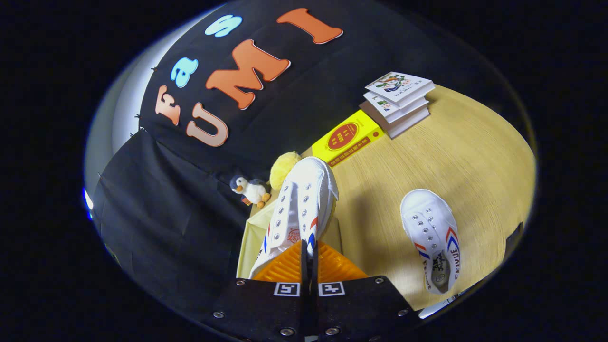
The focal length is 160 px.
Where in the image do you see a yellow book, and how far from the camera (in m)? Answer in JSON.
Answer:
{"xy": [346, 137], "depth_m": 0.492}

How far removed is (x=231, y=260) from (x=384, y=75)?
1527 mm

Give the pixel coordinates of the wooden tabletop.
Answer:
(446, 156)

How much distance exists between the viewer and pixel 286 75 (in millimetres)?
536

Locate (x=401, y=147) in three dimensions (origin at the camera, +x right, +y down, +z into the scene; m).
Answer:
(0.242, -0.088, 0.354)

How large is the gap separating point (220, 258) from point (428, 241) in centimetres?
118.1

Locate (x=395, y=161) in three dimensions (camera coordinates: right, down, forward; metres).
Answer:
(0.215, -0.045, 0.345)

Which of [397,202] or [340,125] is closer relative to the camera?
[397,202]

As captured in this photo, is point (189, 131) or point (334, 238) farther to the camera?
point (189, 131)

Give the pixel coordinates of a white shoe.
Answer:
[301, 204]

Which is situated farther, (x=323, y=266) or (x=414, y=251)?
(x=414, y=251)

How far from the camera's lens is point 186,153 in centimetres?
87.7

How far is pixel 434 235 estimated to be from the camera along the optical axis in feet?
0.56

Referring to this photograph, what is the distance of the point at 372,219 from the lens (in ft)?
0.99

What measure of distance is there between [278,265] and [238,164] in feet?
3.27

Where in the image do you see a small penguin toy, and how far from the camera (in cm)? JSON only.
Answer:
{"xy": [249, 190], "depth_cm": 70.6}

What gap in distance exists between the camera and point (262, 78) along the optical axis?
0.54 m

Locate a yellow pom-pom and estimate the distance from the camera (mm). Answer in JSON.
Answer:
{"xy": [283, 168], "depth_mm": 556}

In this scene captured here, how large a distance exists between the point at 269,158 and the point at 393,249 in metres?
0.84

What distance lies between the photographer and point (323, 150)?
552 millimetres

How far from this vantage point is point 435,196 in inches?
8.02

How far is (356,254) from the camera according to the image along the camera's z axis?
271mm
